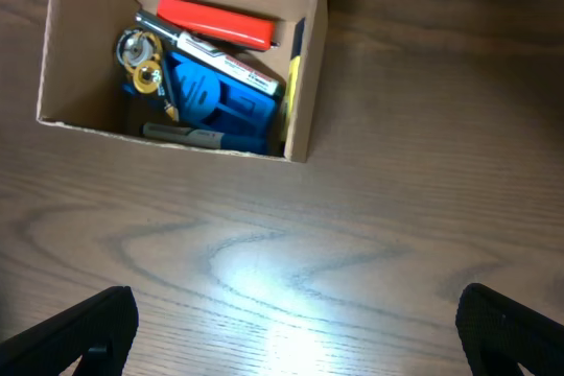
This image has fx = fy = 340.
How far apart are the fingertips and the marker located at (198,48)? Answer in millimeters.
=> 262 mm
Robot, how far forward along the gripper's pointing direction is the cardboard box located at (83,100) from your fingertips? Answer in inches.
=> 8.3 in
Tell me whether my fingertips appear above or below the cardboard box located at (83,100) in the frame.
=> below
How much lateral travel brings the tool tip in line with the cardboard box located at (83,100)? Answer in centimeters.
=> left 17.8 cm
